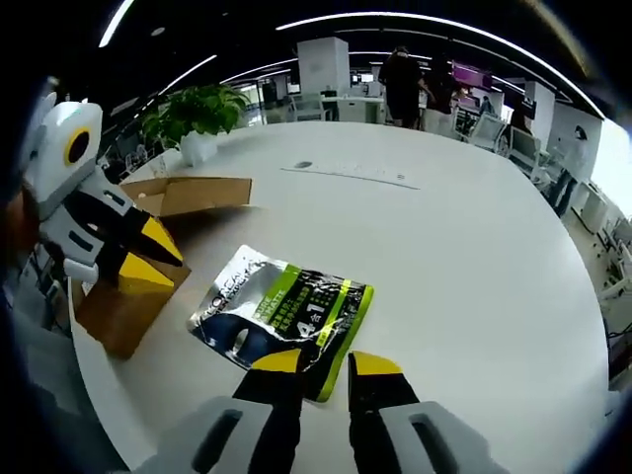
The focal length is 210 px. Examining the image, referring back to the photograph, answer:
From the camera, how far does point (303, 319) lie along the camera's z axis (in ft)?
0.59

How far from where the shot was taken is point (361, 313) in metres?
0.18

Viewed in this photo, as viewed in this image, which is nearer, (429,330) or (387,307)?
(429,330)

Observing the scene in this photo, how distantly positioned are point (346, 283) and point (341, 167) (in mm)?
300

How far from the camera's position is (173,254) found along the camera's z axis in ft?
0.46

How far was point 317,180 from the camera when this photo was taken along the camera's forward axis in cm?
37.7

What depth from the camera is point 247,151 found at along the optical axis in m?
0.59

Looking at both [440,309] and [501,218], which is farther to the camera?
[501,218]

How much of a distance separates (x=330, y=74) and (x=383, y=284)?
5.60 metres

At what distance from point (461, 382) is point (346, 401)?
0.10m

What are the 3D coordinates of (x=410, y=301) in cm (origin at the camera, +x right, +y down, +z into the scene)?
(8.2, 4.6, 18.5)

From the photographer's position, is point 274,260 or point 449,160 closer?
point 274,260

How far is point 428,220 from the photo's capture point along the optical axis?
0.27 m

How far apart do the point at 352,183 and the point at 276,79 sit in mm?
6046

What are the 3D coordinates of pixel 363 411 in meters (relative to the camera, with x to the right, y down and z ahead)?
(0.013, 0.053, 0.055)

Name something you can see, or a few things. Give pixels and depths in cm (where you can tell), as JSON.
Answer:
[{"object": "pouch", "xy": [285, 314], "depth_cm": 18.4}, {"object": "box", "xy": [128, 314]}]

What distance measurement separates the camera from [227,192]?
256 millimetres

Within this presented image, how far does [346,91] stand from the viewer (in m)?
4.09
